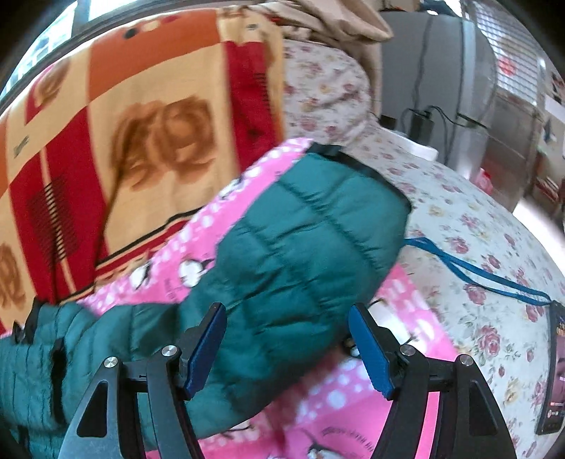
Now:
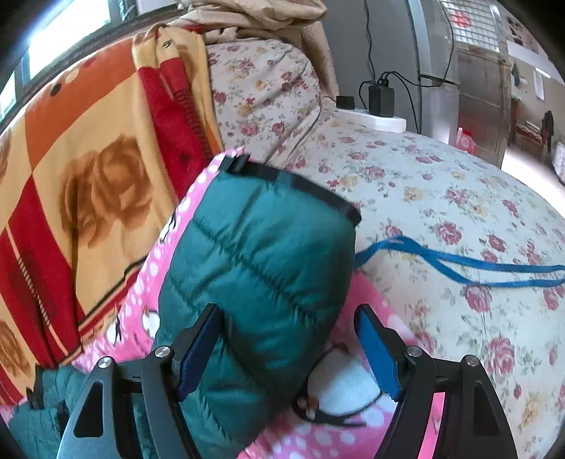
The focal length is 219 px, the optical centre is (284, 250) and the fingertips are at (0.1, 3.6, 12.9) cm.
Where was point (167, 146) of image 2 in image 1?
[239, 118]
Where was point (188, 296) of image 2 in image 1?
[268, 240]
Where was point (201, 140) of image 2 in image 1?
[271, 122]
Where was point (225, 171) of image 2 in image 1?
[317, 153]
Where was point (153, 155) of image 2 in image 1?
[225, 122]
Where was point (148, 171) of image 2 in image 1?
[217, 134]
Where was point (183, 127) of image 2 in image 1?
[259, 106]
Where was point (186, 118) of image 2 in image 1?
[263, 99]
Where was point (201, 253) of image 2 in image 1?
[289, 208]
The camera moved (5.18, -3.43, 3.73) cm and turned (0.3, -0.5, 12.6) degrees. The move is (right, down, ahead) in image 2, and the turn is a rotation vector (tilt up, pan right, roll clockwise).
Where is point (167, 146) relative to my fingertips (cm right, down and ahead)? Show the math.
Match in image 1: (239, 118)
Lens distortion: too large to triangulate
Depth ≈ 23.1 cm
Right of the camera ≈ -15.3 cm
Down from the camera ≈ -13.5 cm
Offset = (right, down, depth) - fingertips = (-15.3, -13.5, 23.1) - (0.1, 3.6, 12.9) = (-15.4, -17.1, 10.2) cm
Is that point where the fingertips would close? no
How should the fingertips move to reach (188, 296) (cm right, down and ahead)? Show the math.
Match in image 1: (268, 240)
Lens distortion: too large to triangulate
Depth ≈ 13.4 cm
Right of the camera ≈ -6.4 cm
Down from the camera ≈ 3.0 cm
Offset = (right, down, depth) - fingertips = (-6.4, 3.0, 13.4) - (0.1, 3.6, 12.9) = (-6.5, -0.6, 0.5) cm
Is that point where the fingertips would close? no
